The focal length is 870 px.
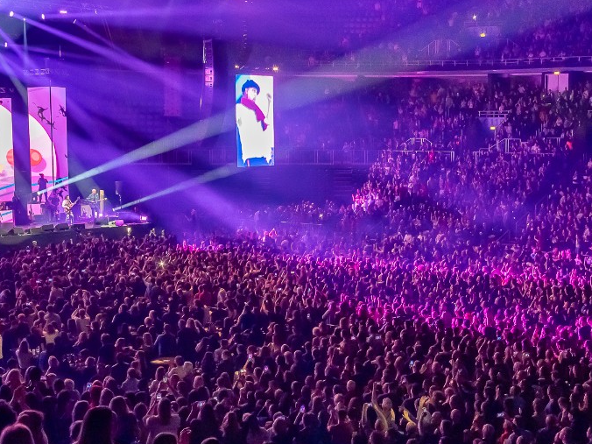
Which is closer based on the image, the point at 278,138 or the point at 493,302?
the point at 493,302

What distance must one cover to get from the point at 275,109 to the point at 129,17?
441 inches

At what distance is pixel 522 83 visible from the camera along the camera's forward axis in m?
31.0

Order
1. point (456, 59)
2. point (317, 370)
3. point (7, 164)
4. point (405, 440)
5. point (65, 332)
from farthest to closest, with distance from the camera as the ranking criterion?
point (456, 59)
point (7, 164)
point (65, 332)
point (317, 370)
point (405, 440)

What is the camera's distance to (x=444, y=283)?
44.4 feet

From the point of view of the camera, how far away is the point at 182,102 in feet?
90.9

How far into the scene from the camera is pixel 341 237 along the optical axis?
23730 millimetres

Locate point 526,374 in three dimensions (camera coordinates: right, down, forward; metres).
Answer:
(2.26, 1.49, 8.31)

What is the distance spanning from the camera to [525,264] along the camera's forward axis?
16902 mm

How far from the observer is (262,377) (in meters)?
8.34

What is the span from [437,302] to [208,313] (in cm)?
330

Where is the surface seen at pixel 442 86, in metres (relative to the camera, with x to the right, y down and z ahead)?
(5.82, -5.36, 34.00)

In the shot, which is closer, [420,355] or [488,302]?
[420,355]

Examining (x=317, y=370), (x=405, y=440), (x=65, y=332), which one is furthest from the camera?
(x=65, y=332)

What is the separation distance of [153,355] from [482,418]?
4573mm

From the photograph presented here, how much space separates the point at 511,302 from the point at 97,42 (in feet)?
56.8

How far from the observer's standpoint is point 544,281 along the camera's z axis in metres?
13.9

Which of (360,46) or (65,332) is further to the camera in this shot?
(360,46)

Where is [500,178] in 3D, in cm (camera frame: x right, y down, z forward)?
(646, -138, 2692)

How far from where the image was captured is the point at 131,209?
27.4 m

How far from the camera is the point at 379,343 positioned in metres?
9.63

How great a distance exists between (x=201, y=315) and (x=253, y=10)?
1939 cm

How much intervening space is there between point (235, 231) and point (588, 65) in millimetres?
13249
